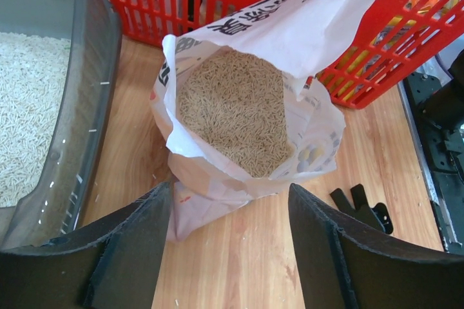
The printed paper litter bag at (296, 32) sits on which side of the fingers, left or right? right
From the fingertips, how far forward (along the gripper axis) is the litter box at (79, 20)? roughly 184 mm
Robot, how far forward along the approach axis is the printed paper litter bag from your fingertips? roughly 47 mm
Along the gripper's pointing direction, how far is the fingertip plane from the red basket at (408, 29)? roughly 213 mm
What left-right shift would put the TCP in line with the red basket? right by 190 mm
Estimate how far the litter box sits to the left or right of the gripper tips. left by 144 mm
